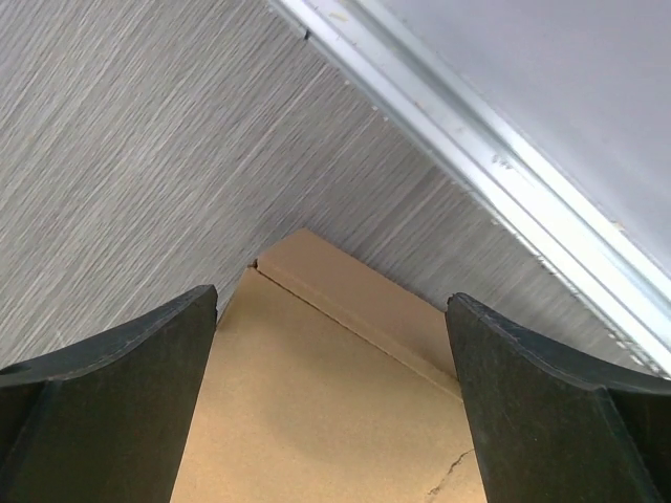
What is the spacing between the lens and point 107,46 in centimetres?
23.7

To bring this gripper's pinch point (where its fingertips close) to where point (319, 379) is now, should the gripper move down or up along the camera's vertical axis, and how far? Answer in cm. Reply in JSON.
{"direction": "down", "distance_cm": 3.0}

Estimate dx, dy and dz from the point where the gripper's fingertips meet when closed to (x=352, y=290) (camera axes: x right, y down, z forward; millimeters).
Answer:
(9, -1, 23)

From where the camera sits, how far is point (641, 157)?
211 millimetres

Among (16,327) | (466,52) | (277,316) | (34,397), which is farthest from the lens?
(16,327)

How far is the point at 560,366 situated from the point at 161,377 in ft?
0.307

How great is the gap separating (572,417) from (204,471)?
147mm

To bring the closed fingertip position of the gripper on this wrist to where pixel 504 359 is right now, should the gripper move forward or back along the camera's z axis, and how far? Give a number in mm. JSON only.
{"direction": "back", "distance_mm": 50}

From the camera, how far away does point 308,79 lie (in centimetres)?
22.8

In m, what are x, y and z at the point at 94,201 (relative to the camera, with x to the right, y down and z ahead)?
(-0.146, -0.030, 0.245)

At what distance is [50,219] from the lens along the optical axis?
249mm

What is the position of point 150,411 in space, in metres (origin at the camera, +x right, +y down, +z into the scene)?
(-0.046, 0.039, 0.100)

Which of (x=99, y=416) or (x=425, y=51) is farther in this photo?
(x=425, y=51)

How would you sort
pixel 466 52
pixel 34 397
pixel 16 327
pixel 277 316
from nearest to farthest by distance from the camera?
pixel 34 397 < pixel 277 316 < pixel 466 52 < pixel 16 327

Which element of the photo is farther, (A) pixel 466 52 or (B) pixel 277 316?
(A) pixel 466 52

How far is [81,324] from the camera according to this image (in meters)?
0.253

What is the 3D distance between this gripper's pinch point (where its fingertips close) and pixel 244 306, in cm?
3.1

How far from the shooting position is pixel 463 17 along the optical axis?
0.214 m

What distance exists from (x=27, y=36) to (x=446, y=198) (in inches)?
10.33

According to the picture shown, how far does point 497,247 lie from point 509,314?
0.125 feet

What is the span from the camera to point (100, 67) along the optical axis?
23.8 centimetres

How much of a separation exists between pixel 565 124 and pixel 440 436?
16.9 centimetres

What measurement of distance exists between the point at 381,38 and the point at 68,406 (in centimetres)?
21.7

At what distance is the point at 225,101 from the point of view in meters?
0.233

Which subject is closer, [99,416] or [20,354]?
[99,416]

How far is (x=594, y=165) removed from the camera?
21.2 centimetres

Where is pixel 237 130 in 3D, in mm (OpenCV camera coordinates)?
(-57, -69, 234)
